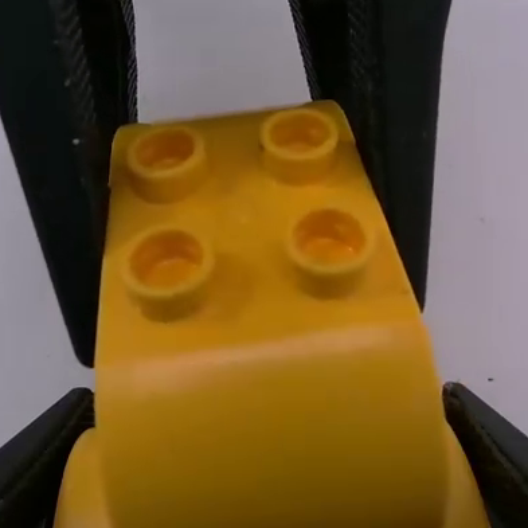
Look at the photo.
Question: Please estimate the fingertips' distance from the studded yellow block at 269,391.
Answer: around 0.04 m

